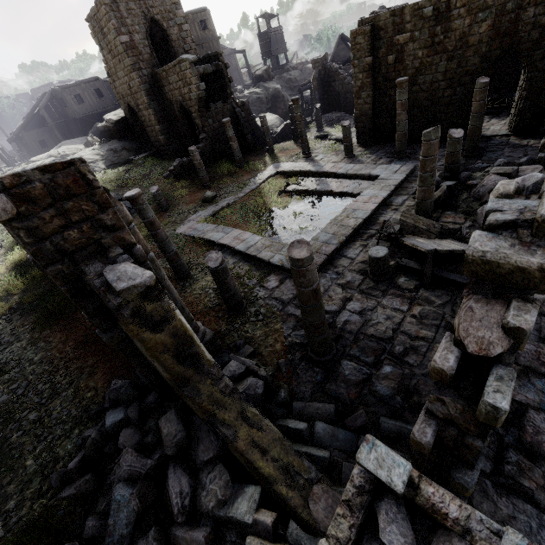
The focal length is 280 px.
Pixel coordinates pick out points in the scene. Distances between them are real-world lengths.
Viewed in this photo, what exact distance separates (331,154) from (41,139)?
114 ft

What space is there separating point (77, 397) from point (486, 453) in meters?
9.48

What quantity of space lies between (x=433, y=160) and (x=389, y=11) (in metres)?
12.1

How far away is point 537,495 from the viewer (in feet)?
14.0

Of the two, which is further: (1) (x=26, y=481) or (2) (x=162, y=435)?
(1) (x=26, y=481)

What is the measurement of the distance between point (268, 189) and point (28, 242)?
15.0 m

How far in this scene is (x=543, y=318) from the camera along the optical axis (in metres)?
6.44

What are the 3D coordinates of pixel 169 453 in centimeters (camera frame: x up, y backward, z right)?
(-332, -507, -188)

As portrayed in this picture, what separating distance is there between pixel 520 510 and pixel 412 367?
2638 millimetres

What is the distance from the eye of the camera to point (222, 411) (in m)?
4.69

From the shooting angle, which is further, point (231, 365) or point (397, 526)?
point (231, 365)

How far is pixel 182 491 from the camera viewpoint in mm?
4642

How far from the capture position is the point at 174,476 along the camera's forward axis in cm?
488

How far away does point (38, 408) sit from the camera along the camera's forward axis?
754cm

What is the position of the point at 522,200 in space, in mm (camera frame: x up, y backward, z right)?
(938, -3612, 3269)

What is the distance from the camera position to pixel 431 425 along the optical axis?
10.9ft

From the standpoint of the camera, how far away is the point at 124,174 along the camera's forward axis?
21818mm

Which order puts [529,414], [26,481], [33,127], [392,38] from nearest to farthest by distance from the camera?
1. [529,414]
2. [26,481]
3. [392,38]
4. [33,127]

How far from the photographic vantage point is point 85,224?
420 cm

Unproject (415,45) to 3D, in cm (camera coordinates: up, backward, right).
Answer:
(1249, -1514, 785)

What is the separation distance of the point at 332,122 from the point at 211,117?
1280cm

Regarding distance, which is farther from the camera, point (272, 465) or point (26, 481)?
point (26, 481)

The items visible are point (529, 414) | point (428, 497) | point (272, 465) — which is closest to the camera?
point (428, 497)
